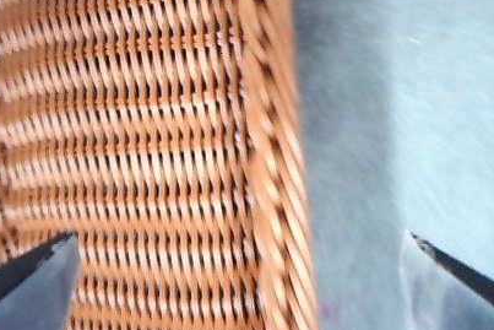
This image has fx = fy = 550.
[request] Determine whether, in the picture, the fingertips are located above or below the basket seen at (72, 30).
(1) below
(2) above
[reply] 1
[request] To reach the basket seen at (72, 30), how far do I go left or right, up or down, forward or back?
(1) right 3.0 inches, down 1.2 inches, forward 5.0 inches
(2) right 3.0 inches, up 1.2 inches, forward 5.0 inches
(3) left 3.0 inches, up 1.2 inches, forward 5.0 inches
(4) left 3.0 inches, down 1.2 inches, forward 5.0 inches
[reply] 3
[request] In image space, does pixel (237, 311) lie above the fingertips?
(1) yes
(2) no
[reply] 2
